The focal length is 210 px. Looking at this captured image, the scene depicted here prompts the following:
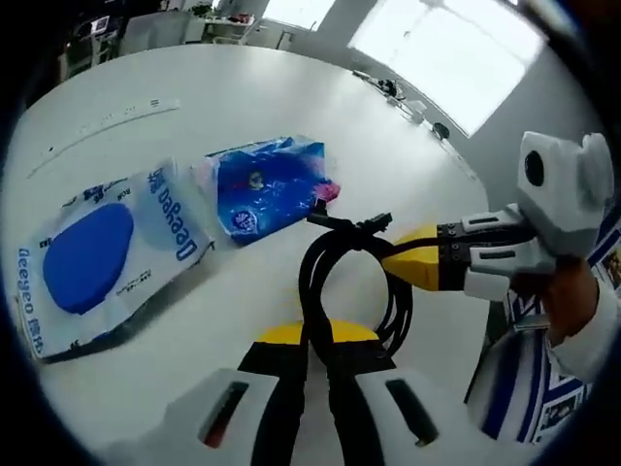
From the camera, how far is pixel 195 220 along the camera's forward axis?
0.114 metres

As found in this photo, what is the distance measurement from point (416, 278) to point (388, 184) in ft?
0.713

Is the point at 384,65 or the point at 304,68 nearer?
the point at 304,68

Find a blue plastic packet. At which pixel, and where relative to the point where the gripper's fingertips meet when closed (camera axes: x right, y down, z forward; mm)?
[272, 184], offset (-40, -94, 63)

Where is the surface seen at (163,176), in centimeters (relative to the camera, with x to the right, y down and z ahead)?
(-11.9, -4.2, 12.1)

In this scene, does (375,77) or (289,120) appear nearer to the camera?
(289,120)

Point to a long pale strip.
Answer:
(112,121)

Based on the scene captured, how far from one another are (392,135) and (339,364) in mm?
552

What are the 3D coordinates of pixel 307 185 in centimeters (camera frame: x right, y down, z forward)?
(-1.0, -4.6, 20.6)

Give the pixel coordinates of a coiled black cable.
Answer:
(312, 262)

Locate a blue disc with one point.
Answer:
(96, 252)

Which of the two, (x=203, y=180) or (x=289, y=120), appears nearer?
(x=203, y=180)

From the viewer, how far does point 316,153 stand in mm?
211

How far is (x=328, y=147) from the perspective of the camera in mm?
288

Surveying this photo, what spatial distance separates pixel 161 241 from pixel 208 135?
15.2 cm

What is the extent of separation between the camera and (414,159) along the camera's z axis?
455mm

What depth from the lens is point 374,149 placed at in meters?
0.363

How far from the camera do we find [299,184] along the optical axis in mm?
203

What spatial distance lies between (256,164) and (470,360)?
14.83 inches

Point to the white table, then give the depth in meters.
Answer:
(242, 88), 0.293 meters

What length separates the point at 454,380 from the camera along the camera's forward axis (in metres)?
0.164

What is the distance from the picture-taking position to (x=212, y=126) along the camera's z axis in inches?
8.19
